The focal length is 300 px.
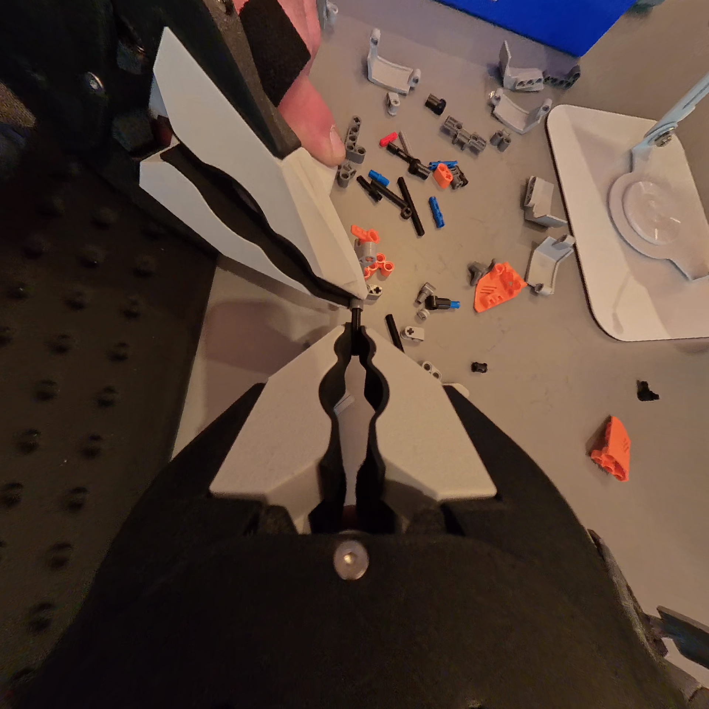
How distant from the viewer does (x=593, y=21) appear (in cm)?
27.0

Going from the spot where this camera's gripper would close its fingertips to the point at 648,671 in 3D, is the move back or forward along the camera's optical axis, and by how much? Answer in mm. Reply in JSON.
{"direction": "back", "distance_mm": 111}

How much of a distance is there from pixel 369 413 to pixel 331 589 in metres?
0.140

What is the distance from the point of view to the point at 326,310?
0.191 m

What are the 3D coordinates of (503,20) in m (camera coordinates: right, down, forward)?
(0.139, -0.310, 0.276)

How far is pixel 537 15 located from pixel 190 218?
0.373 m

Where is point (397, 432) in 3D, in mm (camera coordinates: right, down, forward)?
(11, 20, 78)

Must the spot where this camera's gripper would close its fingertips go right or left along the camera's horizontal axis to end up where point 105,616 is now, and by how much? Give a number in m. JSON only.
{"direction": "left", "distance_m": 0.039}

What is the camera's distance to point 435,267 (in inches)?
8.52

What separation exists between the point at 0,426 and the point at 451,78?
37.8 centimetres

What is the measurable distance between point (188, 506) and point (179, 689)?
0.029m

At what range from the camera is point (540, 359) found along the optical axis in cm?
22.1

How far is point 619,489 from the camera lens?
21.4 cm

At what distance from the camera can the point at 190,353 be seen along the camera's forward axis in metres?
0.160

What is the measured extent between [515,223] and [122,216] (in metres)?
0.268

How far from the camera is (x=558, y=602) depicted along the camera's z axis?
0.147 ft

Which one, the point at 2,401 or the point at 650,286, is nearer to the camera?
the point at 2,401

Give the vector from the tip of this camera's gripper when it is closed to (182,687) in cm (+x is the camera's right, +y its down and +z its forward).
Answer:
(-2.2, 5.7, -11.5)

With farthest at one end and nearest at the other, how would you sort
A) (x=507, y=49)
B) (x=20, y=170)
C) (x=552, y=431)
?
(x=507, y=49)
(x=552, y=431)
(x=20, y=170)

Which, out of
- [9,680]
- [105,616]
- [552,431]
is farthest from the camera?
[552,431]

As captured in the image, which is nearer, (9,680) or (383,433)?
(383,433)

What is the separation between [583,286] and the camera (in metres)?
0.245

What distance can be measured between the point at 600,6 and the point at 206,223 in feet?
1.295

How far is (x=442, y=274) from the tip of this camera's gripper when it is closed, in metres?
0.100

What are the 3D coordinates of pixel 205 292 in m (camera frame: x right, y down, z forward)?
(-0.085, -0.035, 0.168)

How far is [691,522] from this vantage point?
22.2 centimetres
